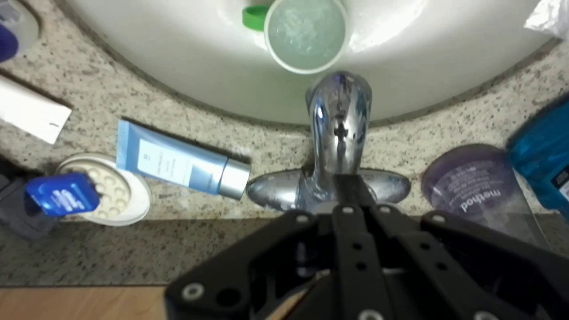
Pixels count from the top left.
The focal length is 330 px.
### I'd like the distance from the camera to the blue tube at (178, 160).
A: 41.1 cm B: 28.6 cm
B

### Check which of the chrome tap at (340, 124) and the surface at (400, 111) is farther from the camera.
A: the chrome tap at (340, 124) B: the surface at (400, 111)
B

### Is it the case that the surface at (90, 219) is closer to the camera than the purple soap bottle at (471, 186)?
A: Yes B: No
B

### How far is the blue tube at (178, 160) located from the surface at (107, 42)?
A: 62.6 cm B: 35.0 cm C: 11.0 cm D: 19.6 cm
C

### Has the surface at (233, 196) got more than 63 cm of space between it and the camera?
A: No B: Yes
A

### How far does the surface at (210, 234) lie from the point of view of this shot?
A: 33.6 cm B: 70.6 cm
A

